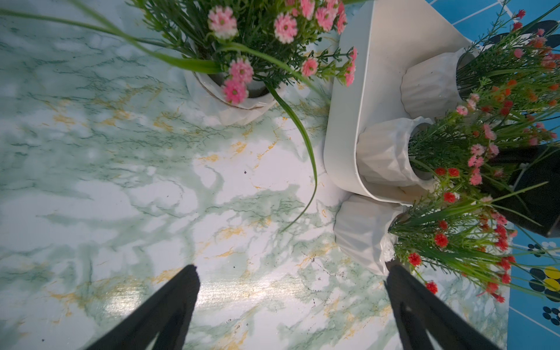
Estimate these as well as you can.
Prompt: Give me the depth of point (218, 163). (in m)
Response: 0.221 m

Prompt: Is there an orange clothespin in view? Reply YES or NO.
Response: NO

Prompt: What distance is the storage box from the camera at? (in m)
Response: 0.220 m

